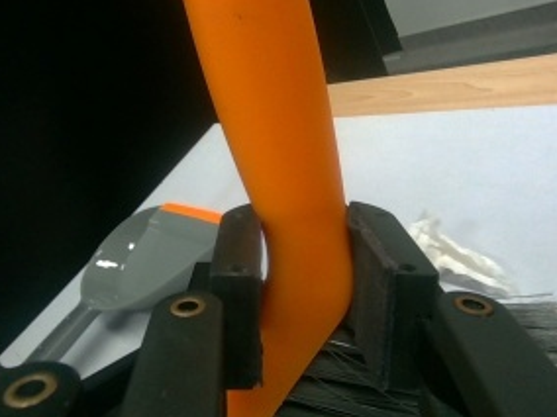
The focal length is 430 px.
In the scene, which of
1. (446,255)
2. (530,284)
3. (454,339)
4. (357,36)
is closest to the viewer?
(454,339)

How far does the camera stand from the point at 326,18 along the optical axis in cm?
127.2

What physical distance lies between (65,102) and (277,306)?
2.970ft

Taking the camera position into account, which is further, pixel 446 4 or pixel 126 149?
pixel 446 4

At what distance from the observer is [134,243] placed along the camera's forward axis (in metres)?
0.487

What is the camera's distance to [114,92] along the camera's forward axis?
0.920 m

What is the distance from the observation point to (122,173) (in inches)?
37.02

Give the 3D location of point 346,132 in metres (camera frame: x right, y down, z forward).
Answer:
(0.069, -0.079, 0.442)

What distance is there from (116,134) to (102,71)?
0.134m

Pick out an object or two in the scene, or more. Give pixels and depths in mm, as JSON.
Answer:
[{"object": "grey dustpan", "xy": [136, 261], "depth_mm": 478}, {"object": "orange brush", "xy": [283, 157], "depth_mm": 85}]

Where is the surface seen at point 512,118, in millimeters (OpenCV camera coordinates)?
(179, -69, 330)

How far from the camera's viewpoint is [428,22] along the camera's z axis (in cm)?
170.5

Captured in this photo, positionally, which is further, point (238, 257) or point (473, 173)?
point (473, 173)

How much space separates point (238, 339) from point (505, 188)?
267 millimetres

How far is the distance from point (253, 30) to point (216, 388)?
6.1cm

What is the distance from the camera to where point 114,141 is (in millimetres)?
926

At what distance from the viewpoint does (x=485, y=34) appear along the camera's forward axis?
162.4 centimetres

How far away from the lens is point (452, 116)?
0.371m
